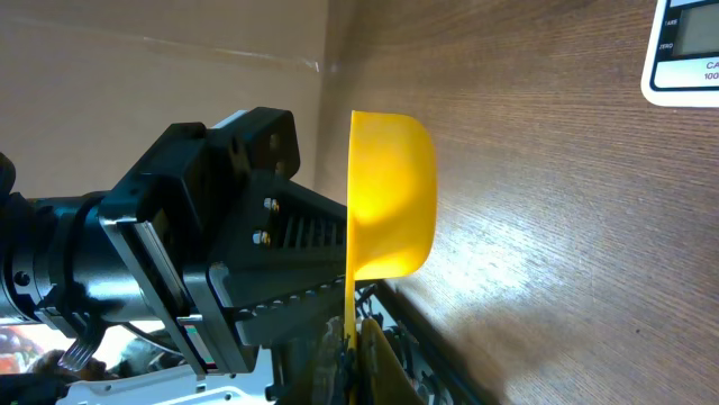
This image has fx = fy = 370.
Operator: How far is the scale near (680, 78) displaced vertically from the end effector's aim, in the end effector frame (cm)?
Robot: 5.3 up
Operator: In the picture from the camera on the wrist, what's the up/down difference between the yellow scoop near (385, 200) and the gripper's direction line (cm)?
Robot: 2.8 up
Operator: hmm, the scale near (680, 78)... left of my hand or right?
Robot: right
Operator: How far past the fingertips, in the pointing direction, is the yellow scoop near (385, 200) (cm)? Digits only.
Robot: 2.4
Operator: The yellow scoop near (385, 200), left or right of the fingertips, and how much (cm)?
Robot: 0.9 to the right
